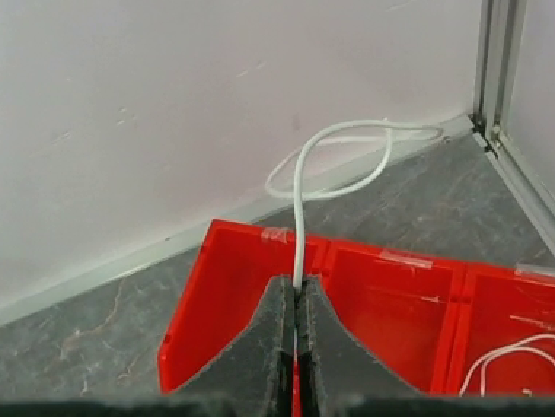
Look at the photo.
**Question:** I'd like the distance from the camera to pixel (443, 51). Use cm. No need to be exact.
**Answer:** 57 cm

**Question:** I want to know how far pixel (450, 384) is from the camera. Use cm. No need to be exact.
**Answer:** 42 cm

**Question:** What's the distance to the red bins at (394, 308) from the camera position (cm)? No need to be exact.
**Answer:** 54 cm

